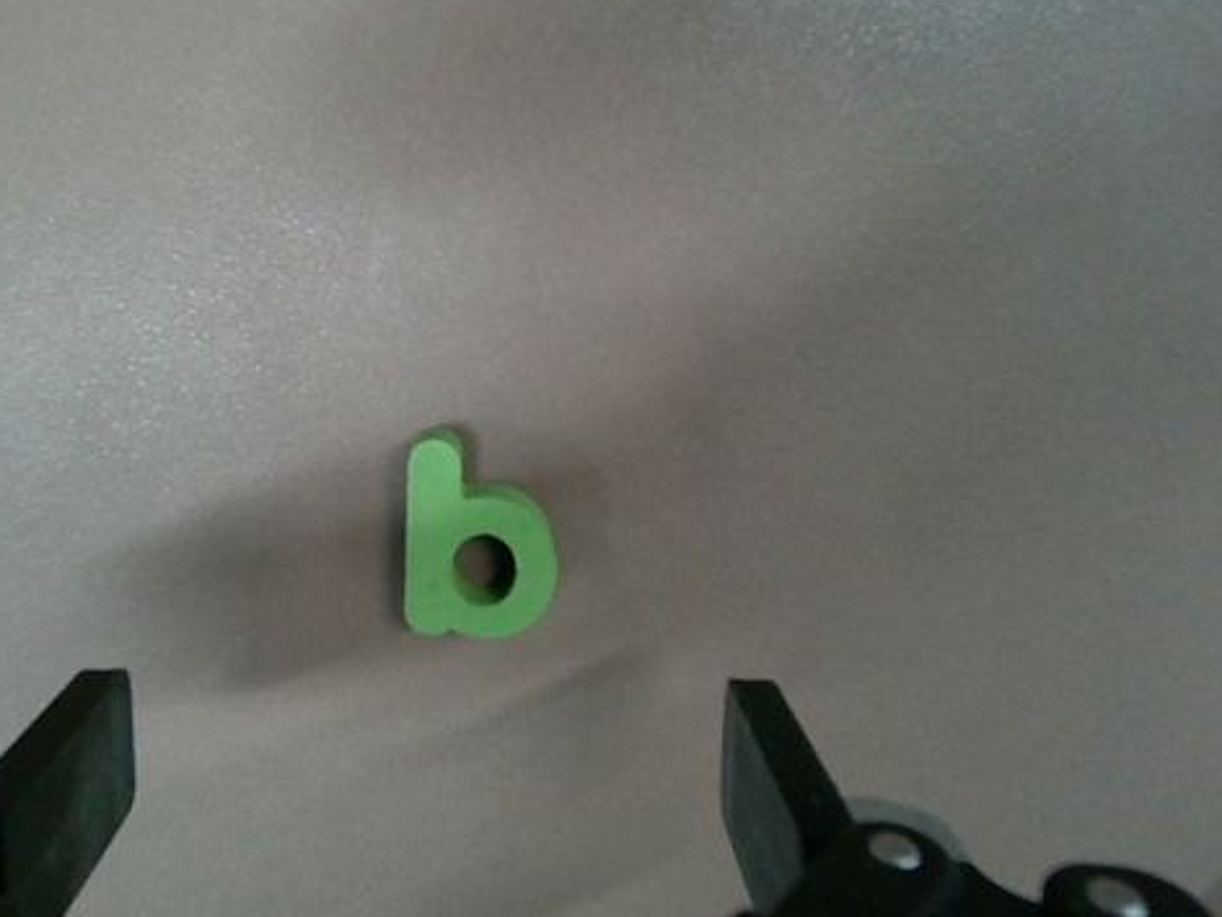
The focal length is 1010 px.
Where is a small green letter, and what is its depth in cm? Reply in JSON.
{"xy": [451, 511], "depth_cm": 15.4}
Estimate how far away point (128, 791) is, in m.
0.150
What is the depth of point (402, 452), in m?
0.159
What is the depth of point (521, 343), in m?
0.157
